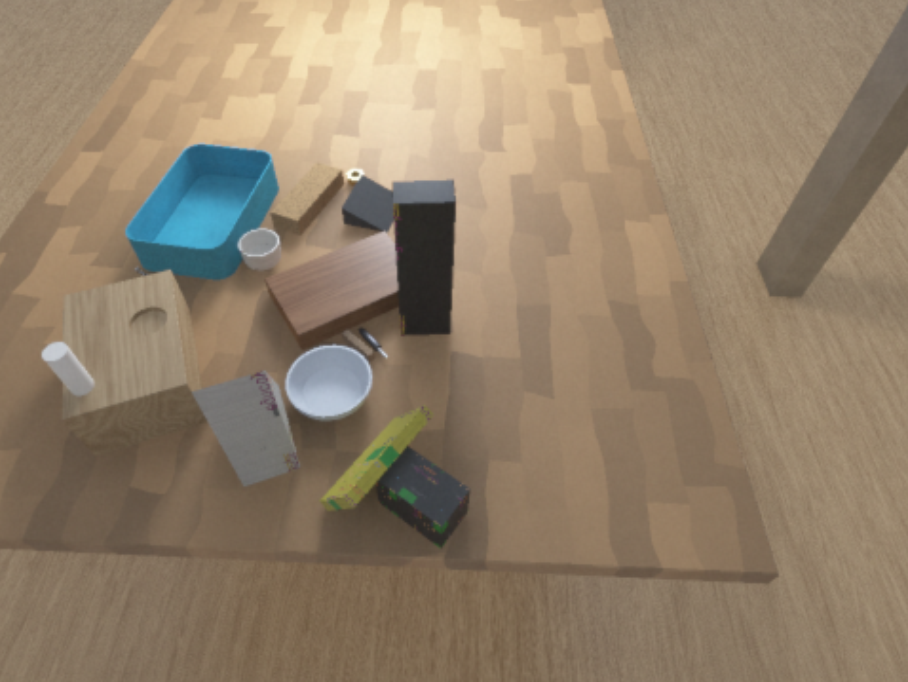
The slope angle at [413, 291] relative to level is 90 degrees.
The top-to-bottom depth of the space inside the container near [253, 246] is 27 mm.
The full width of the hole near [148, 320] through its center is 42 mm.
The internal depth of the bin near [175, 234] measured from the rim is 56 mm.
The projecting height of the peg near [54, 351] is 61 mm.
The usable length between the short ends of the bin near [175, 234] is 219 mm.
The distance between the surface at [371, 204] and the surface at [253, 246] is 184 mm.
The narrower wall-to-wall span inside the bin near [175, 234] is 138 mm.
